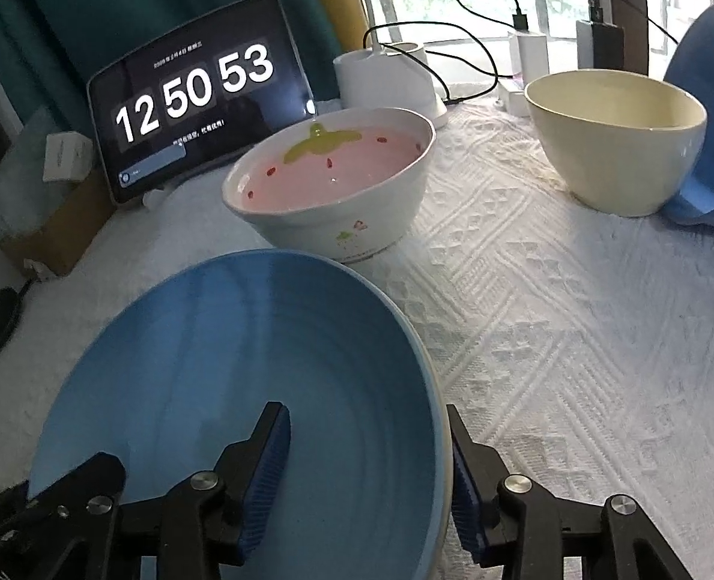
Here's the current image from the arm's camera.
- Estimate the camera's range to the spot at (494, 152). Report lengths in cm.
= 26.0
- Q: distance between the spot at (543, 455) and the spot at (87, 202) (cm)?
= 47.1
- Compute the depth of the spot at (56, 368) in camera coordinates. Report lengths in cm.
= 22.1
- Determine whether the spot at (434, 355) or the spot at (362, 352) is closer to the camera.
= spot at (362, 352)
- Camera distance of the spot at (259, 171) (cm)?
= 22.4
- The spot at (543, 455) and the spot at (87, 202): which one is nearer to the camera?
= spot at (543, 455)
